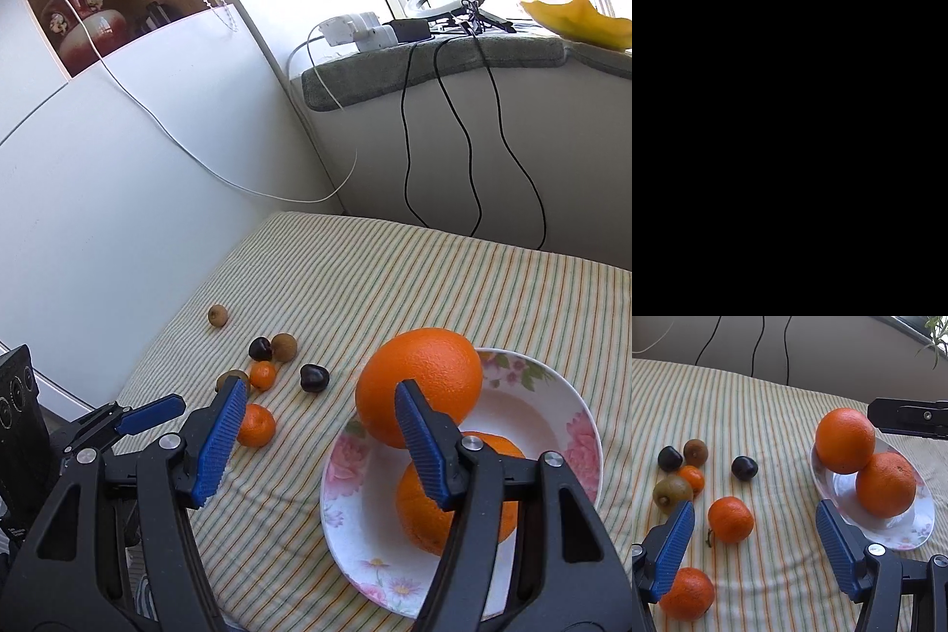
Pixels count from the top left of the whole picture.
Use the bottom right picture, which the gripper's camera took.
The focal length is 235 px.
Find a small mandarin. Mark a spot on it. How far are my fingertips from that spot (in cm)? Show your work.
Where the fingertips would meet: at (755, 502), depth ≈ 13.1 cm
Small mandarin: at (691, 478), depth ≈ 19.7 cm
Forward = object depth - fingertip depth = 19.7 - 13.1 = 6.6 cm
Right of the fingertips ≈ -5.5 cm
Down from the fingertips ≈ -0.2 cm
Distance = √(forward² + right² + down²) = √(6.6² + (-5.5)² + (-0.2)²) = 8.6 cm
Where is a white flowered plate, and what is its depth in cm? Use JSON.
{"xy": [918, 532], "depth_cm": 19.5}
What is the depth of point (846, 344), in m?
0.498
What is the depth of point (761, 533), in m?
0.191
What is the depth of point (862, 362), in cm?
53.0
